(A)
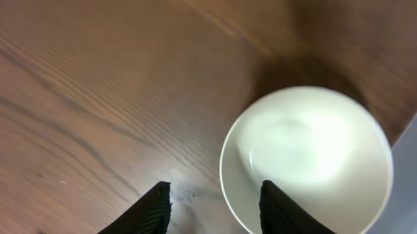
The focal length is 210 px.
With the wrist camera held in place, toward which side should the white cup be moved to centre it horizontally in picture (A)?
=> left
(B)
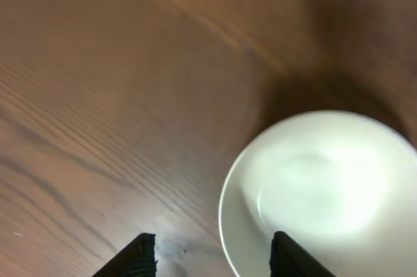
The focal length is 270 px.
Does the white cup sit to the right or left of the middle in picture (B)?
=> right
